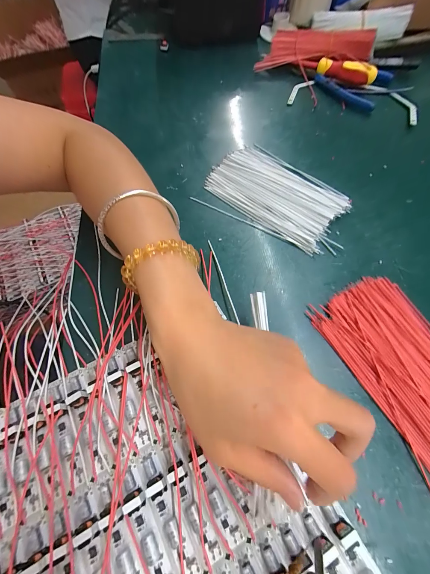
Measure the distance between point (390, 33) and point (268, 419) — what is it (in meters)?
0.525

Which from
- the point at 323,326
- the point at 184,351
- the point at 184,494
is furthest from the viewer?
the point at 323,326

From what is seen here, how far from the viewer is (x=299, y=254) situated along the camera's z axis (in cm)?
25.3

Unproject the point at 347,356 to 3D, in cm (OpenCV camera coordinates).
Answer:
(10.7, 5.6, 20.6)

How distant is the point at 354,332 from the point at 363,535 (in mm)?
129

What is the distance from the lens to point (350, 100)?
1.109 ft

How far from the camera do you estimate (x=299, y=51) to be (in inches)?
13.56

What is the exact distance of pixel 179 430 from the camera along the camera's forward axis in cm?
18.3

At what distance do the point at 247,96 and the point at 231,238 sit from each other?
24.2 centimetres

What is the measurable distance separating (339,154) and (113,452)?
373 millimetres

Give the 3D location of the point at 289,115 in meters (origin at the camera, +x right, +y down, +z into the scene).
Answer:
(0.097, -0.225, 0.335)

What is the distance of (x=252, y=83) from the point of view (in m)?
0.364

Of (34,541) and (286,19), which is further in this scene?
(286,19)

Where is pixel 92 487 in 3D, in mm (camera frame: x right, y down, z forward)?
(-81, 133, 169)

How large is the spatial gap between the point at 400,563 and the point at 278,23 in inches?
23.25

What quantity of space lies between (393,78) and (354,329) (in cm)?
38.0

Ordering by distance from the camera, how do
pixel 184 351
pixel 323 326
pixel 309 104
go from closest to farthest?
pixel 184 351
pixel 323 326
pixel 309 104

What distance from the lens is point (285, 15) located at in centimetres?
36.9

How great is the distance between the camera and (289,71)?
359 mm

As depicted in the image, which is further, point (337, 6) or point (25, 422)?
point (337, 6)

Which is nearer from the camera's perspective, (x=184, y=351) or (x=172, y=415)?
(x=184, y=351)

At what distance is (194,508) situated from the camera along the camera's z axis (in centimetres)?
15.8

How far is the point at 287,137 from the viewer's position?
0.322 meters
